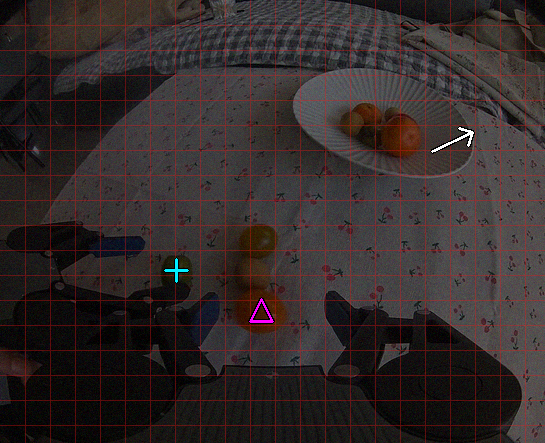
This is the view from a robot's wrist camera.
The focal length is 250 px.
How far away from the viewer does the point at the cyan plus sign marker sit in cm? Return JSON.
{"value_cm": 20.1}
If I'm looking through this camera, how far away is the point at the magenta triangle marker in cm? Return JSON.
{"value_cm": 17.0}
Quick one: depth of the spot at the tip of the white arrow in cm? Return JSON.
{"value_cm": 26.1}
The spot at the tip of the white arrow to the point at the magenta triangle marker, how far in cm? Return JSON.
{"value_cm": 37.0}
